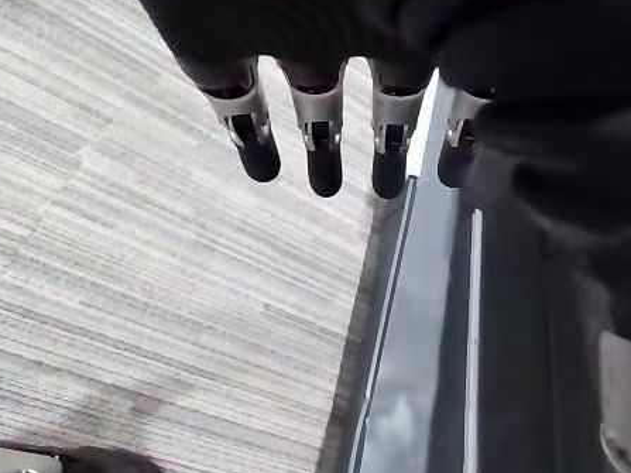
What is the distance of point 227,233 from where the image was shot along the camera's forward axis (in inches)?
27.49

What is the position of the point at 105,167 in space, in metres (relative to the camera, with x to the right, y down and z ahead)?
(-0.292, -0.093, 0.672)

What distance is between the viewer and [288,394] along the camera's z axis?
0.61m

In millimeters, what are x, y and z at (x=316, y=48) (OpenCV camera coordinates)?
(1, -35, 86)

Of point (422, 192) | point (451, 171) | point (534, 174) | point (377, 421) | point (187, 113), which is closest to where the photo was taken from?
point (534, 174)

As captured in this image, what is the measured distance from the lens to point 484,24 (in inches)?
2.29

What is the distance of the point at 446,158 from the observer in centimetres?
15.2

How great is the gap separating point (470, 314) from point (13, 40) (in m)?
0.78

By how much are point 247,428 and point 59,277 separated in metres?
0.30

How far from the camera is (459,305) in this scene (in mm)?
631

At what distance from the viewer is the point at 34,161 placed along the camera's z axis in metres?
0.64

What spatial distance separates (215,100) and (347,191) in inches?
28.54

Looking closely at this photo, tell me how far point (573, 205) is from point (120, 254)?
0.63 meters

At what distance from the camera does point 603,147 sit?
56 millimetres

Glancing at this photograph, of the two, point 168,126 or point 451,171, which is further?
point 168,126

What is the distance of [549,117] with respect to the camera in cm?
6.1

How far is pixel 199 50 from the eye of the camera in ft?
0.30

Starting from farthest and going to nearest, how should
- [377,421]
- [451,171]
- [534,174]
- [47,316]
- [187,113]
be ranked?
[187,113]
[47,316]
[377,421]
[451,171]
[534,174]

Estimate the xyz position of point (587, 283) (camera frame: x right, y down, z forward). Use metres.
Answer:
(0.049, 0.008, 0.071)

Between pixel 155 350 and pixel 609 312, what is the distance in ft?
1.92

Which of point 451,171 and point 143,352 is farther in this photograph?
point 143,352

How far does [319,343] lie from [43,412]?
1.148 ft

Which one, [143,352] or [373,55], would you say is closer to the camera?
[373,55]
